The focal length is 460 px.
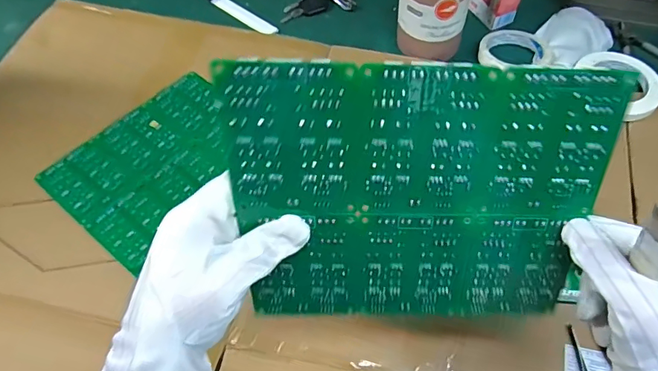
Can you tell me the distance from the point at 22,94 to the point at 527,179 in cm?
60.9

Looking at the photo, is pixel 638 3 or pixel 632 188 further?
pixel 638 3

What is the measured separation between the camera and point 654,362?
221 mm

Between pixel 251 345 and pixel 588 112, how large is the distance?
1.145 ft

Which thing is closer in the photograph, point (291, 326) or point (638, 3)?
point (291, 326)

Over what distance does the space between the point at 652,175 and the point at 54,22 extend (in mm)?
790

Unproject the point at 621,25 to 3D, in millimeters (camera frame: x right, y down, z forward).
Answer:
(424, -232, 621)

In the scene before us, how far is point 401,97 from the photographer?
0.228 m

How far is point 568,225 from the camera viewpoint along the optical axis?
10.14 inches

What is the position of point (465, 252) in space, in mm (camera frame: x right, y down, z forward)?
(87, 43, 278)

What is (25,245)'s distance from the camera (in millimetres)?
545

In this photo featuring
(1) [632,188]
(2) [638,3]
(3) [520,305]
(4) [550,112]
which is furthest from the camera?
(2) [638,3]

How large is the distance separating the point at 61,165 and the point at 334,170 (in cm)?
39.4

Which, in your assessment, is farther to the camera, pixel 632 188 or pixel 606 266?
pixel 632 188

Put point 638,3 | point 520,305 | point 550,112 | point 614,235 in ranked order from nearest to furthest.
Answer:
point 550,112, point 614,235, point 520,305, point 638,3

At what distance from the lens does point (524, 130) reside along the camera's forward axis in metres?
0.232

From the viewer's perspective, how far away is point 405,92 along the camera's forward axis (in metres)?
0.226

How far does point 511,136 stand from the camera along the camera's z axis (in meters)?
0.234

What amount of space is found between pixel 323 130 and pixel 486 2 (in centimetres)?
51.0

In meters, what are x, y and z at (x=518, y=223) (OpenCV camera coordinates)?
(0.116, 0.023, 0.263)

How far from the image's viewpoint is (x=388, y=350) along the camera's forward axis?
426 millimetres

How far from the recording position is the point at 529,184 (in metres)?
0.247

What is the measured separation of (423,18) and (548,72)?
378 millimetres
